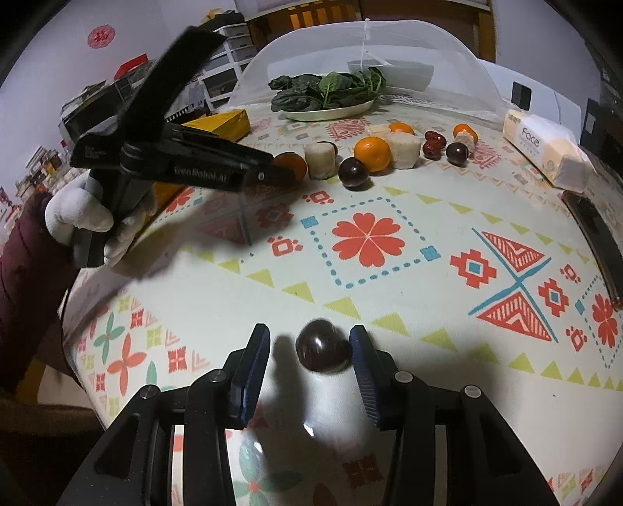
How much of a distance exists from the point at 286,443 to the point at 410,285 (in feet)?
0.38

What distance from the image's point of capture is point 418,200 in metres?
0.18

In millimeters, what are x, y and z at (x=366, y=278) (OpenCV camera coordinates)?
(37, 6, 149)

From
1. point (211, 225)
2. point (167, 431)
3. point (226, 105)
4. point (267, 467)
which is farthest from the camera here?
point (226, 105)

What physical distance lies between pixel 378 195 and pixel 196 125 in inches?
17.01

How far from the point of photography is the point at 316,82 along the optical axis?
12.14 inches

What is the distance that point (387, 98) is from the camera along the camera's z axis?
0.35m

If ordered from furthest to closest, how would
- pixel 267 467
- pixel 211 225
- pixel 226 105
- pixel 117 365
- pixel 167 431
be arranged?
pixel 226 105 → pixel 211 225 → pixel 117 365 → pixel 267 467 → pixel 167 431

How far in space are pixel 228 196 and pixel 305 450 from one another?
0.781 ft

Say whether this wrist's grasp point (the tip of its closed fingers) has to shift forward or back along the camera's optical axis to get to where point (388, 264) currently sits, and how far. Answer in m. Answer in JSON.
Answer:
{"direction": "forward", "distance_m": 0.023}

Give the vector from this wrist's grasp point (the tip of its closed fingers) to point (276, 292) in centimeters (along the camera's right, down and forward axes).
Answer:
(-2.2, -2.1, 2.7)

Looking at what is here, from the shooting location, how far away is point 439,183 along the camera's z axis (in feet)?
0.63

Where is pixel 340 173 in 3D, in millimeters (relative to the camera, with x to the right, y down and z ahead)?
(29, -84, 197)

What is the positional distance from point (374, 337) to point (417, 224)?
9.6cm

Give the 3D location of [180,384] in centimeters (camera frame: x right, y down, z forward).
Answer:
(-8.3, 7.5, 12.7)

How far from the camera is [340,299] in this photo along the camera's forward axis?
14.4 centimetres

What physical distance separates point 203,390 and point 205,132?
226 millimetres

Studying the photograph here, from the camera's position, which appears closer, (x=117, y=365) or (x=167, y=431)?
(x=167, y=431)

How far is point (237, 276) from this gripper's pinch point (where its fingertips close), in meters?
0.07

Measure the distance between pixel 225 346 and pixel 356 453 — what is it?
0.10 m

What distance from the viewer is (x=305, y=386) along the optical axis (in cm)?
11.7

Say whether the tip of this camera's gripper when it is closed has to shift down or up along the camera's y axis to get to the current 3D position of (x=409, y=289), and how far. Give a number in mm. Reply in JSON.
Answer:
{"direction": "up", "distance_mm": 24}

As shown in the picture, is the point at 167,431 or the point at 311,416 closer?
the point at 167,431

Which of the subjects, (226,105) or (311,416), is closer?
(311,416)

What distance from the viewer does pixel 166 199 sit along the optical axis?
26.1 centimetres

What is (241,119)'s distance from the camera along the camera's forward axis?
32.9 cm

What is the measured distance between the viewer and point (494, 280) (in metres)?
0.13
